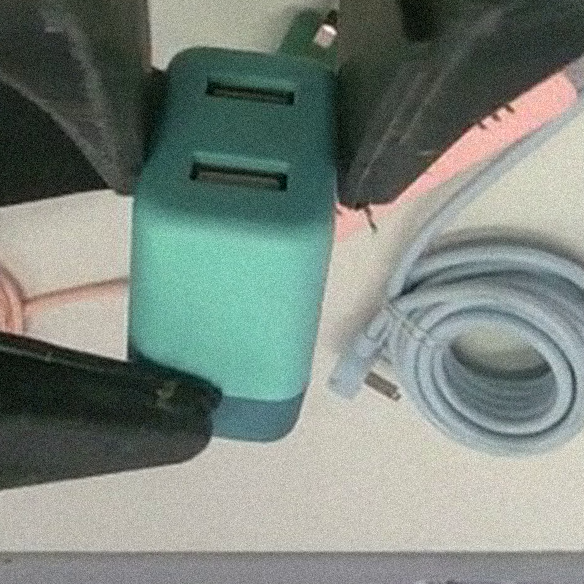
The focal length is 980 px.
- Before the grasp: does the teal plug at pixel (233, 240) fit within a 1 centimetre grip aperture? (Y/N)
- N
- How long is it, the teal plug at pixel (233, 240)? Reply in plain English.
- The physical length of the teal plug at pixel (233, 240) comes to roughly 5.5 centimetres.
